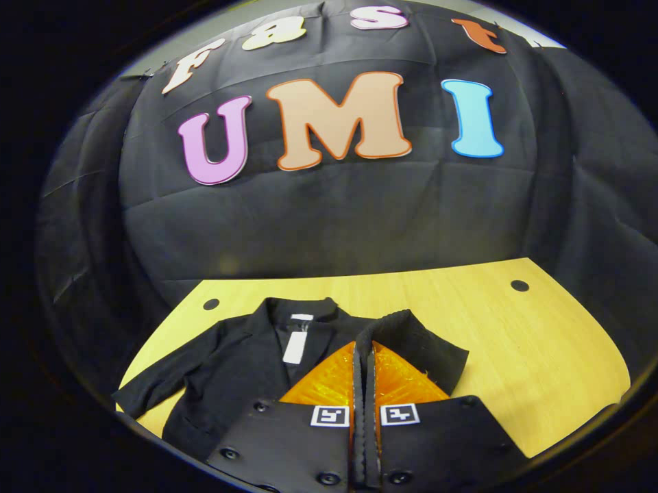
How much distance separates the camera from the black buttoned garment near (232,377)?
Somewhere near 0.302 m.

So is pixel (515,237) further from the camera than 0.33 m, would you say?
Yes.

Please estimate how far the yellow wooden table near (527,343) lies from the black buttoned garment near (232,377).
Around 0.533 m, point to point.

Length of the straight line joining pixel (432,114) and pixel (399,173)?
Around 0.222 m, point to point.

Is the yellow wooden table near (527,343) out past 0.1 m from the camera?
Yes.

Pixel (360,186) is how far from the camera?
Roughly 0.576 m.

